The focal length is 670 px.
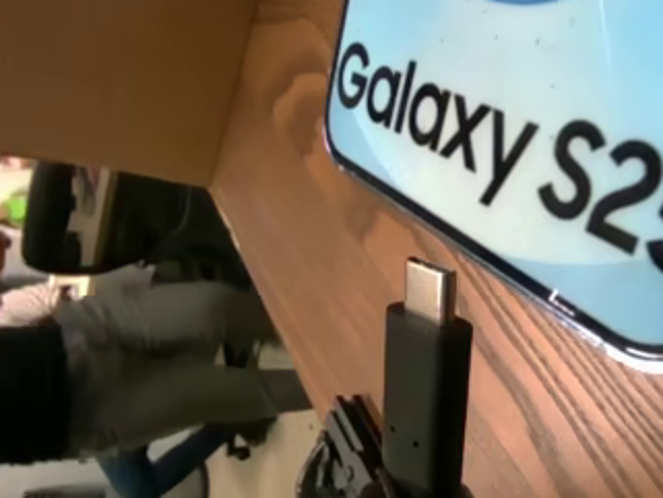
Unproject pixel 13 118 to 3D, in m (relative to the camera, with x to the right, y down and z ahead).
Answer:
(-0.299, -0.124, 0.686)

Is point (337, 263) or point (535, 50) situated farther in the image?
point (337, 263)

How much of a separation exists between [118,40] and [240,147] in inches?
5.98

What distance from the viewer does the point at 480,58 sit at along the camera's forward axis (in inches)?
2.73

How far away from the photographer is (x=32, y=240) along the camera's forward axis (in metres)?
1.70

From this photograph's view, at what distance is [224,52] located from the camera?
730 mm

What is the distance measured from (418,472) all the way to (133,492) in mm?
2802

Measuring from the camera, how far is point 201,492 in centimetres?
307.7

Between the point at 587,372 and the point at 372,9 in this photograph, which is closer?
the point at 372,9

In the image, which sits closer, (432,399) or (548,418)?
(432,399)

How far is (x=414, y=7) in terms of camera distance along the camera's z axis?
80 millimetres

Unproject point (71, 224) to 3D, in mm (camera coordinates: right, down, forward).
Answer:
(-678, -63, 1878)

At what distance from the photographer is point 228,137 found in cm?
76.2

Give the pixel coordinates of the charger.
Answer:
(426, 366)

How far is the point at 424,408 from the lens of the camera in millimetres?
87

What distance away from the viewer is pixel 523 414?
1.090 ft

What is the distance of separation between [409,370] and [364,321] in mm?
394

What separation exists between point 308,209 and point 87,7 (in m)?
0.29
